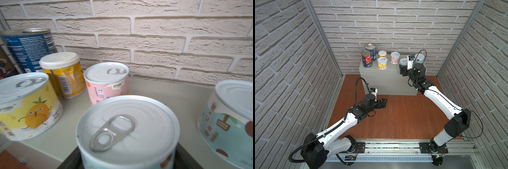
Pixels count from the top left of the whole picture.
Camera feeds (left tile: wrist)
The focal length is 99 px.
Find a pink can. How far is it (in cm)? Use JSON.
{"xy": [108, 90], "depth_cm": 14.6}
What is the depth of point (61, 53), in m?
0.204
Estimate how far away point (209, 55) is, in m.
0.299
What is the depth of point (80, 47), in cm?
41.4
